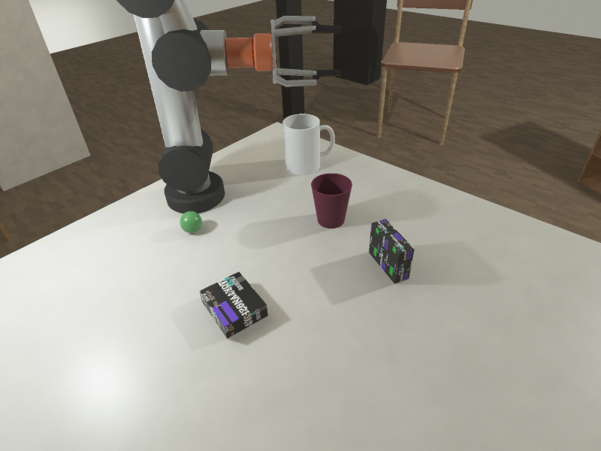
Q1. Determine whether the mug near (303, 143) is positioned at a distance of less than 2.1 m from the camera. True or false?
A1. True.

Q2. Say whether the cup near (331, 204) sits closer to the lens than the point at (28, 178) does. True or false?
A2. True.

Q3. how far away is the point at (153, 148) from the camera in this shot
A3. Roughly 2.596 m.

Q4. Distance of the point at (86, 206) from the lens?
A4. Roughly 2.133 m.

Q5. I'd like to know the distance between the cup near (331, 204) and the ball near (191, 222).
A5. Roughly 0.268 m.

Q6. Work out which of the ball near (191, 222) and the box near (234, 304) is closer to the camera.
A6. The box.

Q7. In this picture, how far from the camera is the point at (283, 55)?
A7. Roughly 2.478 m.

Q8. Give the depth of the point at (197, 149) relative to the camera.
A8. Roughly 0.798 m.

